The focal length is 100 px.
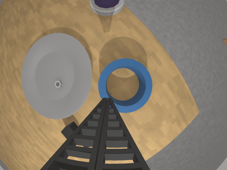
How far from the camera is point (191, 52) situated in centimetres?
98.5

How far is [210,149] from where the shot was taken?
1.14 meters

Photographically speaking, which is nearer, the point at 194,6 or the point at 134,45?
the point at 134,45

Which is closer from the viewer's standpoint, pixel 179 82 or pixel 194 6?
pixel 179 82

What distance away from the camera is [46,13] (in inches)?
8.43

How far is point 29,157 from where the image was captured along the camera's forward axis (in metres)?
0.25

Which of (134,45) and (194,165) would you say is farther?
(194,165)

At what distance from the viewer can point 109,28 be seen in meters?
0.23

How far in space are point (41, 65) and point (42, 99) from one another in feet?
0.30

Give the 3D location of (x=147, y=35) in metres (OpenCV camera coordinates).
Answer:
(0.084, -0.124, 0.230)

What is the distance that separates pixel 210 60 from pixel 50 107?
5.913ft

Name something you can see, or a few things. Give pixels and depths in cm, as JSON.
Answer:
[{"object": "nut", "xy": [56, 85], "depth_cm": 22.3}, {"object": "block", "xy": [69, 129], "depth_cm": 20.8}, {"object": "plate", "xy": [53, 68], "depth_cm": 22.4}]

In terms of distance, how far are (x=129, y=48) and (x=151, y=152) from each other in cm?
30.4

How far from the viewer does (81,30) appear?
0.22 m

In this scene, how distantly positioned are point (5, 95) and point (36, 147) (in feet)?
0.72

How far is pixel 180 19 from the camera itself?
0.95 metres

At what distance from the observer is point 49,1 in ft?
0.69

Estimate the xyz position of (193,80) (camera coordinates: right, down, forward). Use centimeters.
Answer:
(98.3, -5.6, 101.0)
